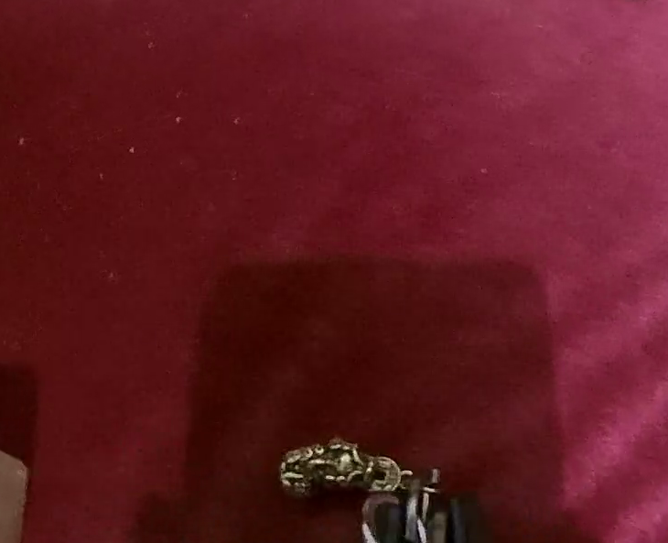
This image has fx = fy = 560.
Estimate the distance between the camera and the surface at (581, 238).
153mm

Depth check: which is nearer the camera, the surface at (578, 359) or the surface at (496, 206)?
The surface at (578, 359)

Tell me if the surface at (404, 74) is beyond 100mm from the camera. (Y/N)
Y

